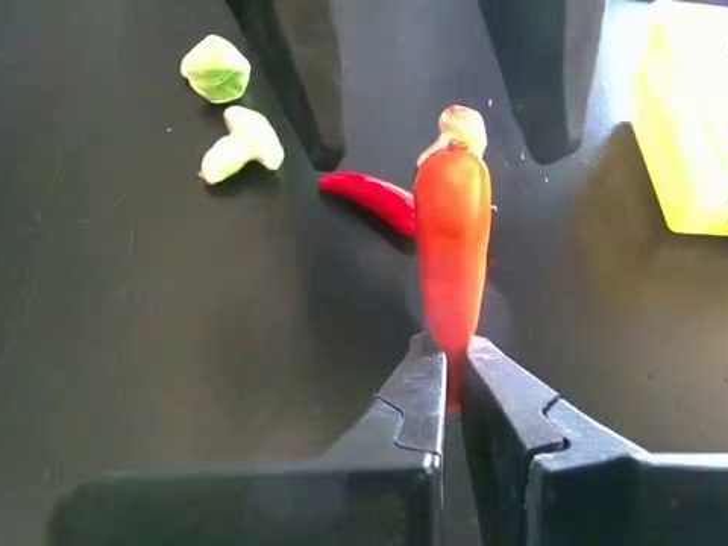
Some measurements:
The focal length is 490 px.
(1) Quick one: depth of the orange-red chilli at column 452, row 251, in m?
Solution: 0.097 m
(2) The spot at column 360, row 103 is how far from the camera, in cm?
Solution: 25.6 cm
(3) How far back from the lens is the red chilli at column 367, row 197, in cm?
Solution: 21.2 cm
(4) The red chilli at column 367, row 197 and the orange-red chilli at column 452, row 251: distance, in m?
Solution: 0.120 m
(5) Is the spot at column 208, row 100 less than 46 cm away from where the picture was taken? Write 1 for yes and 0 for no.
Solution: 1
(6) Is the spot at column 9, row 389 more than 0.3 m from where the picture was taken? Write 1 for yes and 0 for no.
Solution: 0
